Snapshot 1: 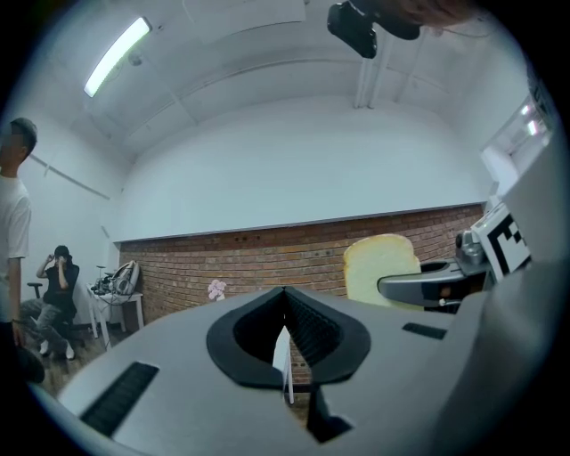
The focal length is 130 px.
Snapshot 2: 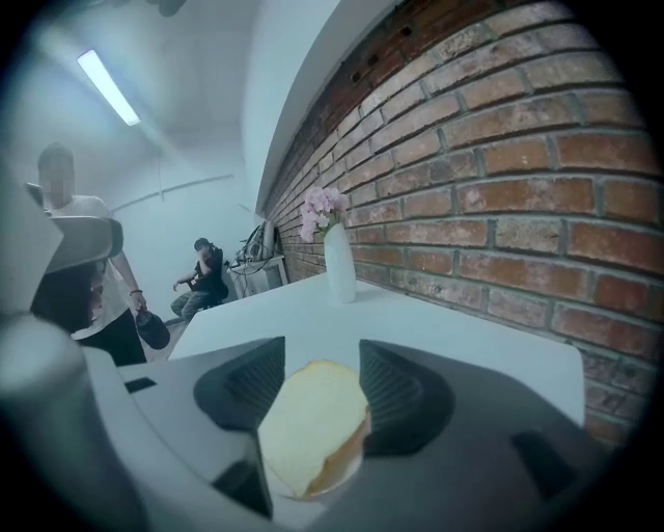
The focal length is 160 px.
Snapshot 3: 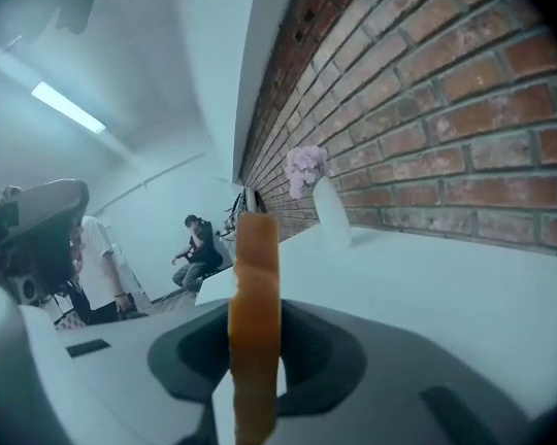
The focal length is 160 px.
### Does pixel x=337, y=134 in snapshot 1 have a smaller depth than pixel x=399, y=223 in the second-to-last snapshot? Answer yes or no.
no

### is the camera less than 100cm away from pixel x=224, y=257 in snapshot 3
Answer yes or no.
no

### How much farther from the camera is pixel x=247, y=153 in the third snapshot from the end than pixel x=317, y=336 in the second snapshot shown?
83.1cm

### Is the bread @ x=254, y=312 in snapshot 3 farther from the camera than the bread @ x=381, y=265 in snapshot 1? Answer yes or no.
no

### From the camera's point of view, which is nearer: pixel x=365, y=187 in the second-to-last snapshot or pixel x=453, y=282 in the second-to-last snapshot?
pixel x=453, y=282 in the second-to-last snapshot

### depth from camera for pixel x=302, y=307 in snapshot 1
8.2cm

